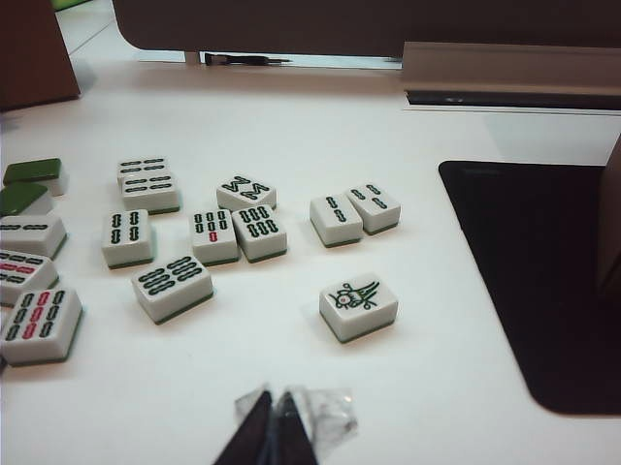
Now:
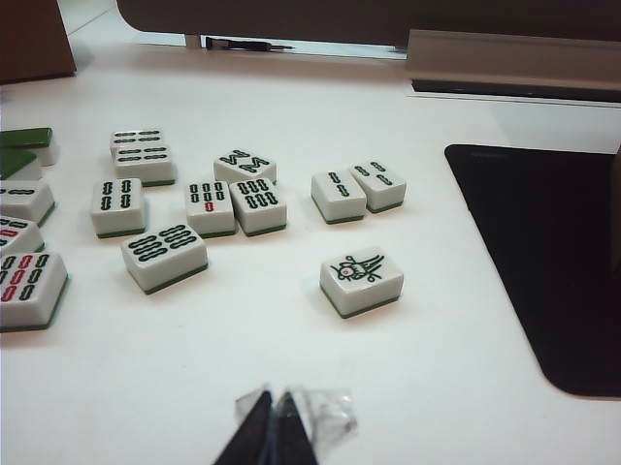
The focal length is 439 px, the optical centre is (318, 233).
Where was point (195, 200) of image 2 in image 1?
[200, 230]
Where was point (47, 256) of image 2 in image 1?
[62, 292]
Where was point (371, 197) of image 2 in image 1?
[367, 220]
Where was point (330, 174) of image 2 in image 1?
[327, 199]
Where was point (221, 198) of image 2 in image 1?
[224, 227]
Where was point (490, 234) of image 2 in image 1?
[481, 254]
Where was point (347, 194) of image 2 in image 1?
[344, 219]
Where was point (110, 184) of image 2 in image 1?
[118, 216]
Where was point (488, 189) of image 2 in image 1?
[480, 207]
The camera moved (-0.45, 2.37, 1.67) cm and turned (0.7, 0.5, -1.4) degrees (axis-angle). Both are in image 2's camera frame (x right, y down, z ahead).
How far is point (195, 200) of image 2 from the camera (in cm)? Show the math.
Same point in image 1: (200, 230)
Lens distortion: small
With the camera's turn undone = (200, 230) rotated by (-0.7, -0.5, 1.4) degrees = (196, 232)
Disparity in y = 232 - 200 = 32 px
Pixels from centre = 232 - 233 = -1 px
Depth = (focal length * move down - pixels from centre * move ahead) / disparity = (439 * 2.37 - (-1) * 1.67) / 32 = (1040.43 - (-1.67)) / 32 = 1042.1 / 32 = 32.6 cm
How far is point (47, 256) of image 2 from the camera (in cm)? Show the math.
Same point in image 1: (62, 292)
Lens distortion: small
With the camera's turn undone = (62, 292) rotated by (-0.7, -0.5, 1.4) degrees = (55, 291)
Disparity in y = 291 - 256 = 35 px
Pixels from centre = 291 - 233 = 58 px
Depth = (focal length * move down - pixels from centre * move ahead) / disparity = (439 * 2.37 - 58 * 1.67) / 35 = (1040.43 - 96.86) / 35 = 943.57 / 35 = 27.0 cm
